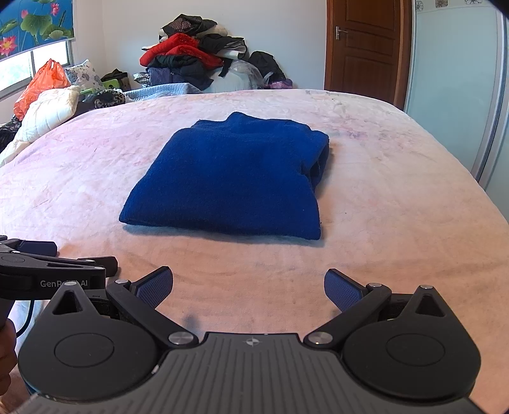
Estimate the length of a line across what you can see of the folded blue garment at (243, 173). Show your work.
Actual size ≈ 19.9 cm
Edges: (150, 165), (320, 181)
Size in pixels = √((320 − 150)² + (181 − 165)²) = 171 px
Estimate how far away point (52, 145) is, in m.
0.507
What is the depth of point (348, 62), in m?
1.866
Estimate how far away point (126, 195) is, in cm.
27.1
